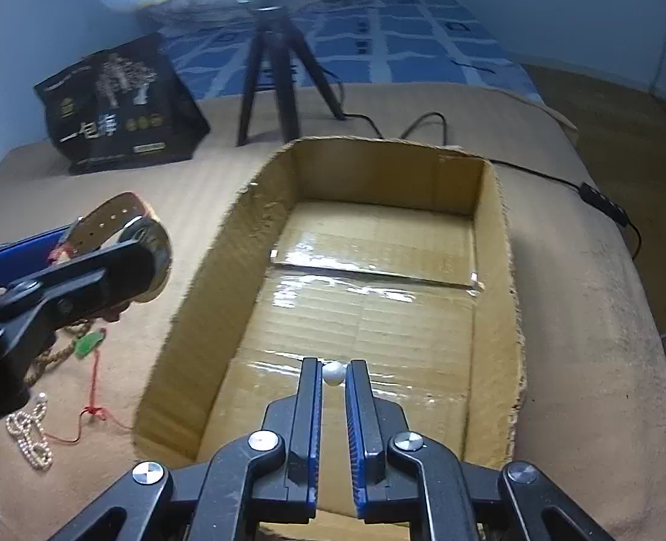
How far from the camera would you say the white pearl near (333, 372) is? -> 12.8 centimetres
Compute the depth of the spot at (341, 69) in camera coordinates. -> 57.0 centimetres
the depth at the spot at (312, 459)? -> 7.3 centimetres
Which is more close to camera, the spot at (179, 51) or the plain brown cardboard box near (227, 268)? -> The plain brown cardboard box near (227, 268)
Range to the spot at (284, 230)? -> 30.6 centimetres
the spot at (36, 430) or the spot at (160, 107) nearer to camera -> The spot at (36, 430)
